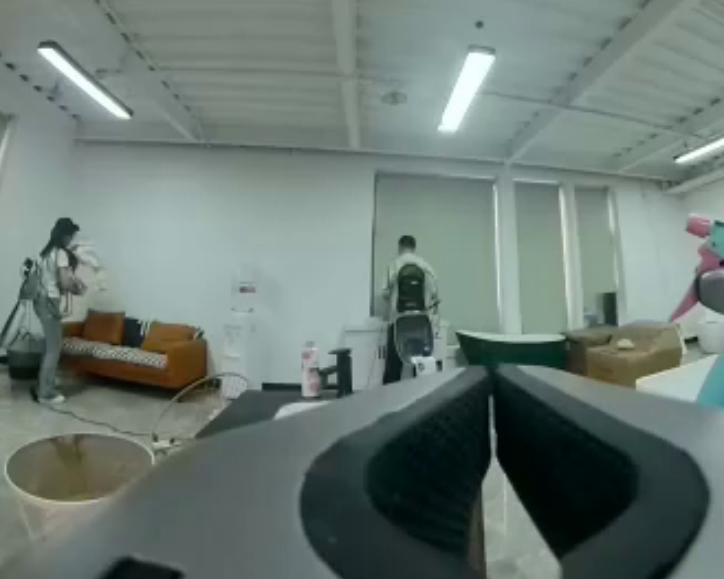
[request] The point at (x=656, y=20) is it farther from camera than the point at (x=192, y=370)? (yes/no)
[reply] No
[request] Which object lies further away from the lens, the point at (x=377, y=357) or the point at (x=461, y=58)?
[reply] The point at (x=377, y=357)
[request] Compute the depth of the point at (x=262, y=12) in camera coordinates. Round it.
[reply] 1.8 m
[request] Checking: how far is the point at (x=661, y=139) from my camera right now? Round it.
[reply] 2.5 m
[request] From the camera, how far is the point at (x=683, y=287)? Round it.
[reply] 3.5 m
